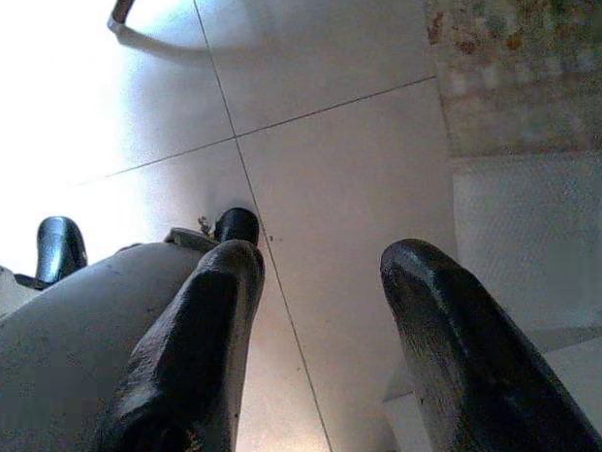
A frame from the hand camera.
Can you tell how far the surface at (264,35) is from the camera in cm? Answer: 59.0
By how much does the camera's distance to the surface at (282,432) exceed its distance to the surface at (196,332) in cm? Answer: 61.9
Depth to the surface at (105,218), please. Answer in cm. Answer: 61.3
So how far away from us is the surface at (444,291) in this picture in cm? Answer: 7.1
